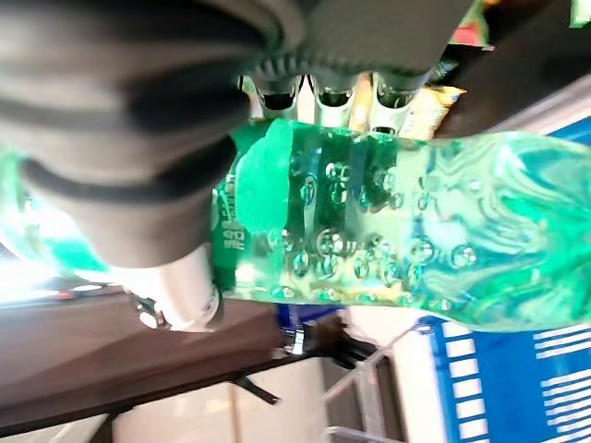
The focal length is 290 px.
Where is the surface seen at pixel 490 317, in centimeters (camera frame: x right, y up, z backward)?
(7.1, -2.7, -9.9)

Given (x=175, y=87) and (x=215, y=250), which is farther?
(x=215, y=250)

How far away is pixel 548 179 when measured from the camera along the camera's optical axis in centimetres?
9.1

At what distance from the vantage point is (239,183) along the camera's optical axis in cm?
9.7

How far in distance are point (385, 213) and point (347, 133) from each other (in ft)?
0.099

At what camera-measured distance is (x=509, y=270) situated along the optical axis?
94mm

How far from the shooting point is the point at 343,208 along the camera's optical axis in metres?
0.097

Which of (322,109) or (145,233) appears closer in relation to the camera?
(145,233)

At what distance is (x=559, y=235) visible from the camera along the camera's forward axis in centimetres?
9.1

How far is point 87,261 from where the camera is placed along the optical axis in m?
0.105

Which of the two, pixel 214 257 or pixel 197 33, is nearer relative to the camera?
pixel 197 33

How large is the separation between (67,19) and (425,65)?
0.080m

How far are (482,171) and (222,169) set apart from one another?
8.4 centimetres

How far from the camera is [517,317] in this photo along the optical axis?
97 millimetres

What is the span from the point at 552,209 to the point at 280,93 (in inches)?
3.92

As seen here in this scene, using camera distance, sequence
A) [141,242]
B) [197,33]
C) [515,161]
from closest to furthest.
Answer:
[197,33], [141,242], [515,161]

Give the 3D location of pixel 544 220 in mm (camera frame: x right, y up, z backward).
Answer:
(82, 5, -91)

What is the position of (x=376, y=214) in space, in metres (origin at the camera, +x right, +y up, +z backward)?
(0.032, 0.007, -0.098)

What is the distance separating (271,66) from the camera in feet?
0.271

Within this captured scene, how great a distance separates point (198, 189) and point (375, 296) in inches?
2.84

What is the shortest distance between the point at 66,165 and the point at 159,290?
0.042 metres

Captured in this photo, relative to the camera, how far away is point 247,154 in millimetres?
96

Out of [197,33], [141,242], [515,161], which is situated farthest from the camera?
[515,161]
